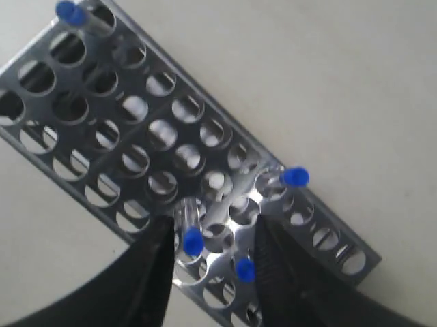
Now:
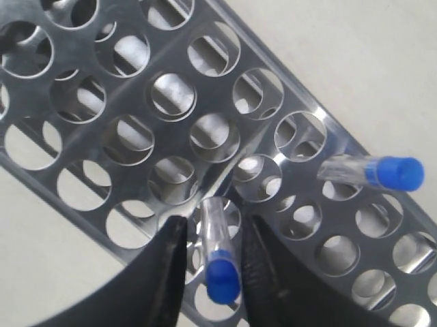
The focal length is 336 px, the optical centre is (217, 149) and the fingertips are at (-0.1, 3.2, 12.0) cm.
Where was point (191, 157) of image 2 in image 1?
[174, 172]
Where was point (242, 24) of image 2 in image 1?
[206, 93]
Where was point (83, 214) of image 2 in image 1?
[101, 209]
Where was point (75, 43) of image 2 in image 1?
[101, 103]
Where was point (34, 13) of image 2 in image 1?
[76, 85]
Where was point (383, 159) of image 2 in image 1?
[287, 168]
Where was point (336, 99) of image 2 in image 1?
[280, 137]
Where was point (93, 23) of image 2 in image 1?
[113, 91]
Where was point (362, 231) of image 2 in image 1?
[291, 222]
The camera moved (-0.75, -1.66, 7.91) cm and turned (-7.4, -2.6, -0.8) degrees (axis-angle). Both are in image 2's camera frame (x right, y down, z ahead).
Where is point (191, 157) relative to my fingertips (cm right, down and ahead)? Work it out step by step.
Match in image 1: (174, 172)
Lens distortion: small
Without the rotation = (174, 172) rotated by (7.4, 2.6, 0.8) degrees = (189, 128)
Shift in y = 128 − 157 = -29 px
Pixels from centre = 128 − 149 = -21 px
Depth = (focal length × move down − pixels from centre × move ahead) / shift = (336 × (-1.66) − (-21) × 7.91) / (-29) = (-557.76 − (-166.11)) / (-29) = -391.65 / (-29) = 13.5 cm
Right of the camera = (x − centre x) × depth / focal length = (191 − 217) × 13.5 / 336 = -1.0 cm
Down from the camera = (y − centre y) × depth / focal length = (157 − 149) × 13.5 / 336 = 0.3 cm
From the fingertips = (right, down, depth) − fingertips = (-1.0, 0.3, 13.5) − (-0.1, 3.2, 12.0) = (-0.9, -2.9, 1.5) cm
Would the fingertips close on that exact spot? no
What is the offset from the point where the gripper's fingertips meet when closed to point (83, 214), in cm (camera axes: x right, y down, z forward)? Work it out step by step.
Match in image 1: (101, 209)
Lens distortion: small
Without the rotation = (101, 209) rotated by (7.4, 2.6, 0.8) degrees = (119, 163)
Shift in y = 163 − 214 = -51 px
Pixels from centre = 163 − 149 = 14 px
Depth = (focal length × move down − pixels from centre × move ahead) / shift = (336 × (-1.66) − 14 × 7.91) / (-51) = (-557.76 − 110.74) / (-51) = -668.5 / (-51) = 13.1 cm
Right of the camera = (x − centre x) × depth / focal length = (83 − 217) × 13.1 / 336 = -5.2 cm
Down from the camera = (y − centre y) × depth / focal length = (214 − 149) × 13.1 / 336 = 2.5 cm
From the fingertips = (right, down, depth) − fingertips = (-5.2, 2.5, 13.1) − (-0.1, 3.2, 12.0) = (-5.1, -0.7, 1.1) cm
Would the fingertips close on that exact spot? no
